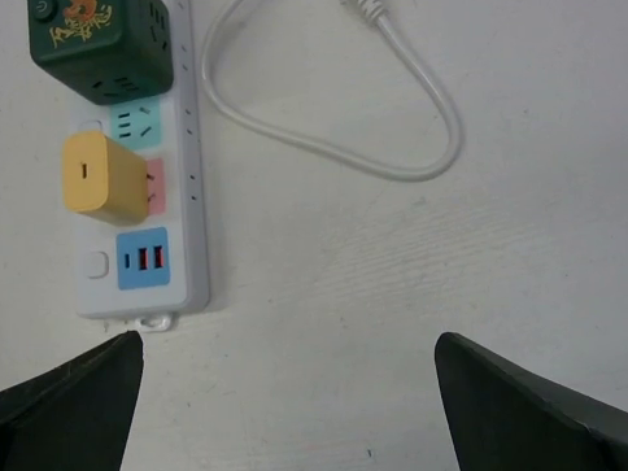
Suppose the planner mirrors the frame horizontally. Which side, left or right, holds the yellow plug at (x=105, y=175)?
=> right
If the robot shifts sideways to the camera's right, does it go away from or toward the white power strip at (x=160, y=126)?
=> away from
